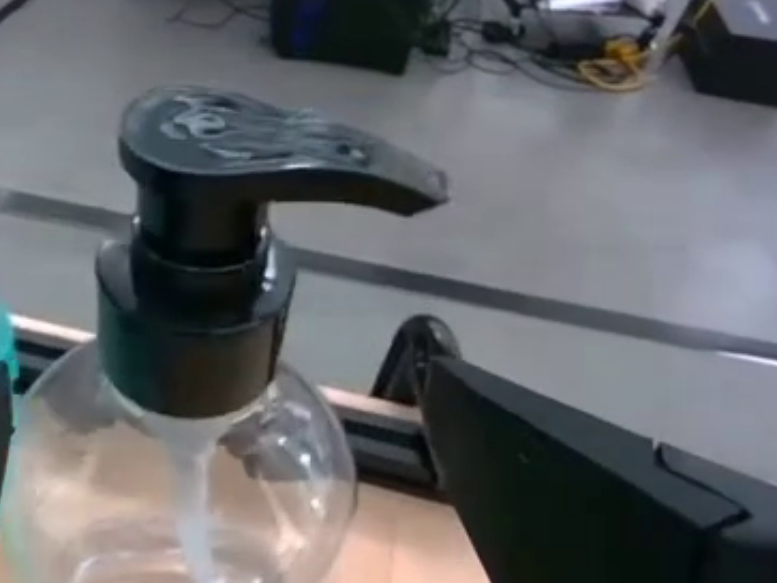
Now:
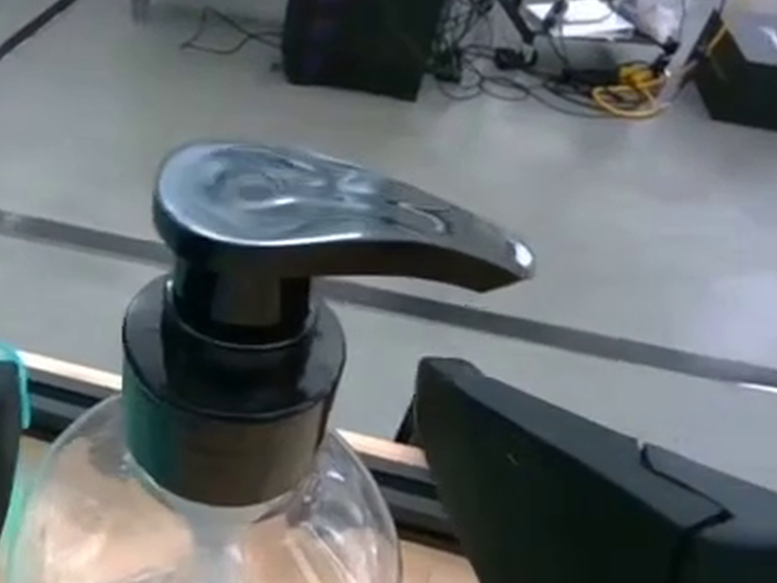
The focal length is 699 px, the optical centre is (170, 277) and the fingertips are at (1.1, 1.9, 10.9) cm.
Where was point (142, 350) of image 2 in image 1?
[114, 280]
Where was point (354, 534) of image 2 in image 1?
[311, 456]
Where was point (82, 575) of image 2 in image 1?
[71, 508]
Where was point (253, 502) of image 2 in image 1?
[217, 414]
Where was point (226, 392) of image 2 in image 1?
[189, 314]
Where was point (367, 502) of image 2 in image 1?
[329, 438]
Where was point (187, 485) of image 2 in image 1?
[157, 400]
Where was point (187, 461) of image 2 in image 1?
[156, 378]
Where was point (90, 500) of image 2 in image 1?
[74, 435]
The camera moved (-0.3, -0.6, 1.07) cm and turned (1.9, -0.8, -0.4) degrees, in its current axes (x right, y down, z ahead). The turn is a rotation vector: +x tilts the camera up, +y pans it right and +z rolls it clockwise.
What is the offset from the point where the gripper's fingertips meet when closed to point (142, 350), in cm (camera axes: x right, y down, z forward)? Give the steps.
In image 1: (114, 280)
Lens distortion: small
With the camera's turn undone = (114, 280) rotated by (-1.9, 0.8, 0.4) degrees = (124, 303)
Parallax in y = 303 - 350 = -47 px
Pixels from centre = 303 - 277 = 26 px
Depth = (focal length * move down - pixels from centre * move ahead) / parallax = (699 * (-0.6) - 26 * 1.07) / (-47) = (-419.4 - 27.82) / (-47) = -447.22 / (-47) = 9.5 cm
Right of the camera = (x - centre x) * depth / focal length = (142 - 170) * 9.5 / 699 = -0.4 cm
Down from the camera = (y - centre y) * depth / focal length = (350 - 277) * 9.5 / 699 = 1.0 cm
From the fingertips = (right, down, depth) - fingertips = (-0.4, 1.0, 9.5) - (1.1, 1.9, 10.9) = (-1.5, -0.9, -1.4) cm
If I closed now, would that point be between the fingertips? maybe
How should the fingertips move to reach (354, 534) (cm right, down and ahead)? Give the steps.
In image 1: (311, 456)
Lens distortion: small
With the camera's turn undone = (311, 456) rotated by (-1.9, 0.8, 0.4) degrees = (321, 483)
Parallax in y = 483 - 534 = -51 px
Pixels from centre = 483 - 277 = 206 px
Depth = (focal length * move down - pixels from centre * move ahead) / parallax = (699 * (-0.6) - 206 * 1.07) / (-51) = (-419.4 - 220.42) / (-51) = -639.82 / (-51) = 12.5 cm
Right of the camera = (x - centre x) * depth / focal length = (354 - 170) * 12.5 / 699 = 3.3 cm
Down from the camera = (y - centre y) * depth / focal length = (534 - 277) * 12.5 / 699 = 4.6 cm
From the fingertips = (right, down, depth) - fingertips = (3.3, 4.6, 12.5) - (1.1, 1.9, 10.9) = (2.2, 2.7, 1.6) cm
If I closed now, would that point be between the fingertips? no
